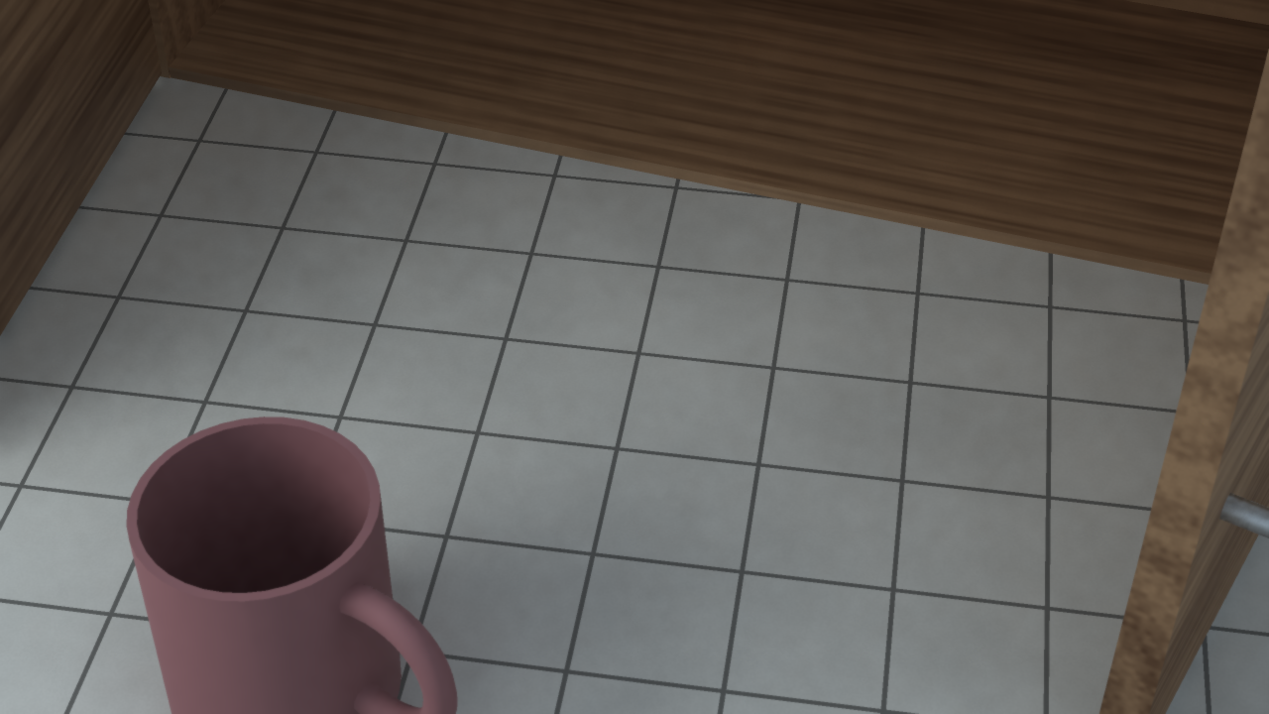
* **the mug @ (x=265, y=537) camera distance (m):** 0.654
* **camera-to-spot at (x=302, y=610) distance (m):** 0.578
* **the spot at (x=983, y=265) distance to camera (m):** 0.803
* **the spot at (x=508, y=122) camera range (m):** 0.862
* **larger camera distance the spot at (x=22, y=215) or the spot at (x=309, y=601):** spot at (x=22, y=215)
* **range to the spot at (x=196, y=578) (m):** 0.647
